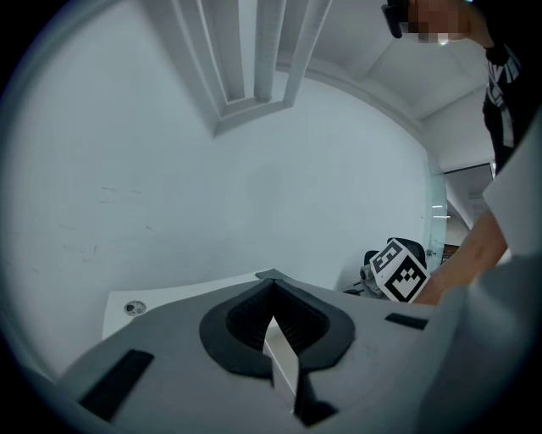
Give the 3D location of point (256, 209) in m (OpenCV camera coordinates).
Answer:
(-0.102, -0.044, 0.823)

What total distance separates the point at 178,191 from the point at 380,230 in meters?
1.487

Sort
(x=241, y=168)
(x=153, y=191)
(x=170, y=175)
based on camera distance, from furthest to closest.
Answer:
(x=241, y=168)
(x=170, y=175)
(x=153, y=191)

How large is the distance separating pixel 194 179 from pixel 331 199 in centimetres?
92.9

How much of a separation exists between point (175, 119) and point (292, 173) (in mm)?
732

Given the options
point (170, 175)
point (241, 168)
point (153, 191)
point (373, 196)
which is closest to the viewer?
point (153, 191)

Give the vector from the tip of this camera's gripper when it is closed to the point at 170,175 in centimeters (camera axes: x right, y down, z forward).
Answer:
(-47.8, -24.3, 37.8)

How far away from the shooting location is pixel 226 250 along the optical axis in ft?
2.638

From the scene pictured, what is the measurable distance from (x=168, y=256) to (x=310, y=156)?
108.9 centimetres

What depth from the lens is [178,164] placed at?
1.718 ft

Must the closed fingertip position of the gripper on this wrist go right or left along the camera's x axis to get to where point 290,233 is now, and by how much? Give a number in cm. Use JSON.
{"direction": "right", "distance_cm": 11.3}

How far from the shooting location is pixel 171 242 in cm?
56.6

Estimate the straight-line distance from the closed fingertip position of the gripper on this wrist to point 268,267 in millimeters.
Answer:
770

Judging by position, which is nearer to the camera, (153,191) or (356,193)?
(153,191)

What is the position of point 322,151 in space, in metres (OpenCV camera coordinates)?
(0.380, -0.493, 0.866)

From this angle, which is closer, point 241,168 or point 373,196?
point 241,168

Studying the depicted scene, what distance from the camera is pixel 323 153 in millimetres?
867

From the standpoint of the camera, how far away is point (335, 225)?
0.866 m

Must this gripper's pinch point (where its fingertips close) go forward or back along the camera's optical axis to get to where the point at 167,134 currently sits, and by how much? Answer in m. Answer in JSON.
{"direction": "forward", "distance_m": 0.279}

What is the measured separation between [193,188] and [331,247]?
3.334ft

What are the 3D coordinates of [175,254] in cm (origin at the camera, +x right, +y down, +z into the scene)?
(-54.2, 21.6, 60.5)

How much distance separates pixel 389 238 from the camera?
66.2 centimetres

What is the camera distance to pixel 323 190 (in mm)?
861

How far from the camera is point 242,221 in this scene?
81.5cm

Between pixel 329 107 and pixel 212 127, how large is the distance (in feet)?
3.297

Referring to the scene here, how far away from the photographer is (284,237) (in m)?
0.835
